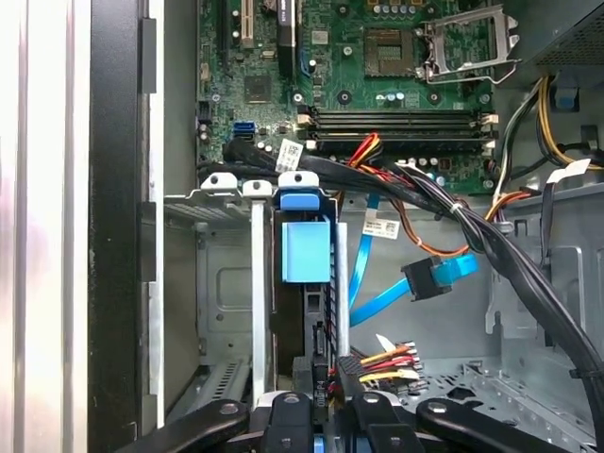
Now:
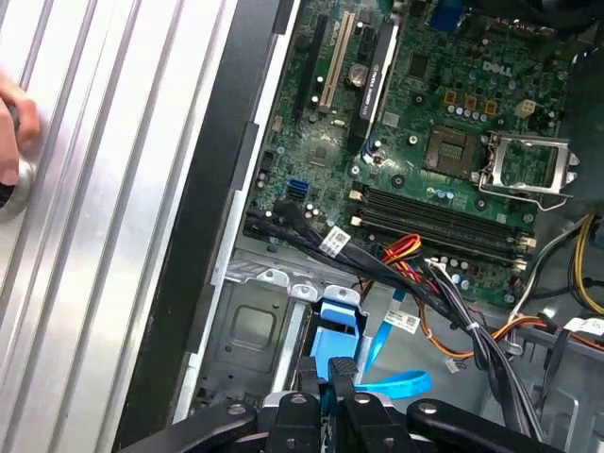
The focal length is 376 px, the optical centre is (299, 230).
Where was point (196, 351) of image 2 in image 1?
[154, 279]
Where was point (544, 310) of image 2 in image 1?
[525, 186]
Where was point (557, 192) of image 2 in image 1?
[504, 60]
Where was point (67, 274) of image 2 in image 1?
[30, 289]
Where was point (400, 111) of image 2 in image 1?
[327, 27]
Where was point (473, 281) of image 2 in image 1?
[448, 177]
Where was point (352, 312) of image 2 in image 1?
[314, 196]
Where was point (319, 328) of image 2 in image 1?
[284, 224]
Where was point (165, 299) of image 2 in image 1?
[101, 228]
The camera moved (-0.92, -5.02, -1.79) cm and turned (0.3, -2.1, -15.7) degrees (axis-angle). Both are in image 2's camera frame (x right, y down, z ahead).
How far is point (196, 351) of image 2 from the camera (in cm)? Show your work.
In image 1: (154, 279)
Lens distortion: small
Corrected for the turn = (154, 279) rotated by (-0.3, 2.1, 15.7) degrees = (161, 242)
Shift in y = 242 - 351 = -109 px
Pixels from centre = 242 - 230 = 12 px
Depth = (focal length * move down - pixels from centre * move ahead) / shift = (376 * (-5.02) - 12 * (-1.79)) / (-109) = (-1887.52 - (-21.48)) / (-109) = -1866.04 / (-109) = 17.1 cm
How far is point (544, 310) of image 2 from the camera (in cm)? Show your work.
In image 1: (525, 186)
Lens distortion: small
Corrected for the turn = (525, 186) rotated by (-0.3, 2.1, 15.7) degrees = (547, 253)
Shift in y = 253 - 310 = -57 px
Pixels from centre = 253 - 230 = 23 px
Depth = (focal length * move down - pixels from centre * move ahead) / shift = (376 * (-5.02) - 23 * (-1.79)) / (-57) = (-1887.52 - (-41.17)) / (-57) = -1846.35 / (-57) = 32.4 cm
